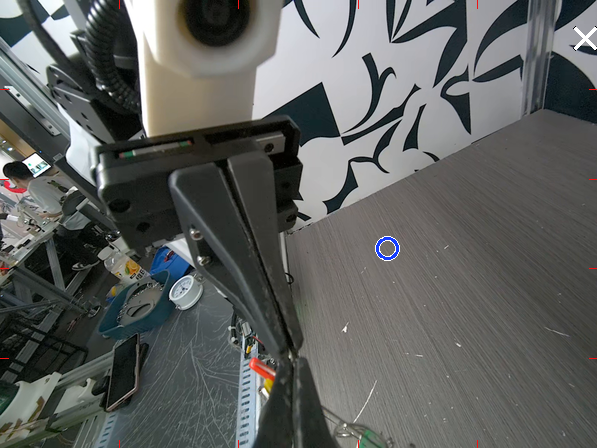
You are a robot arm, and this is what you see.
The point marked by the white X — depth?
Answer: Roughly 521mm from the viewpoint.
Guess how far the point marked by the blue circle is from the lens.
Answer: The depth is 549mm.
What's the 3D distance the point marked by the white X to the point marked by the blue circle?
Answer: Roughly 553mm in a straight line.
